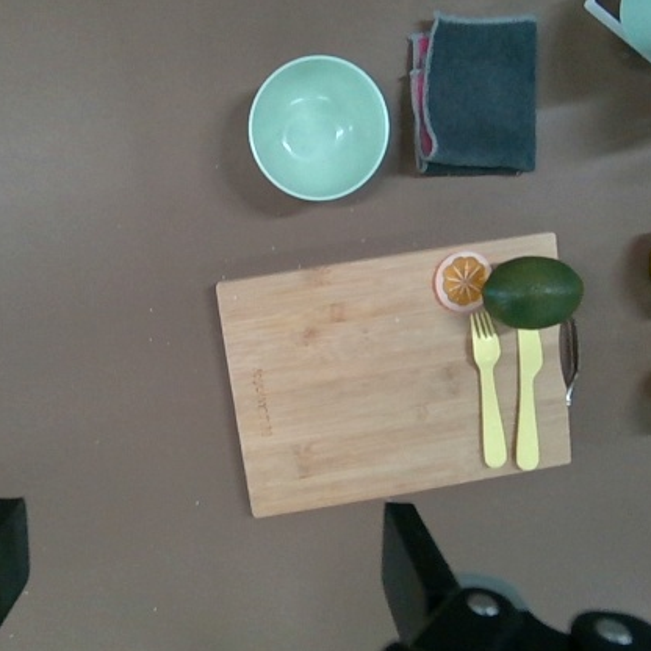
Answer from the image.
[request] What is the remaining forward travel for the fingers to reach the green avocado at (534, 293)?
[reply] 36 cm
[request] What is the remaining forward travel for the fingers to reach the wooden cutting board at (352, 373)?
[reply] 41 cm
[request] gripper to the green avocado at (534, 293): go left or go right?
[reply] right
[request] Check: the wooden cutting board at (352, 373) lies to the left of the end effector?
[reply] no
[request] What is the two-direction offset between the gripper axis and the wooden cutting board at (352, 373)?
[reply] 11 cm right and 6 cm down
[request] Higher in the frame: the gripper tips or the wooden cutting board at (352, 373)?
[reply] the wooden cutting board at (352, 373)
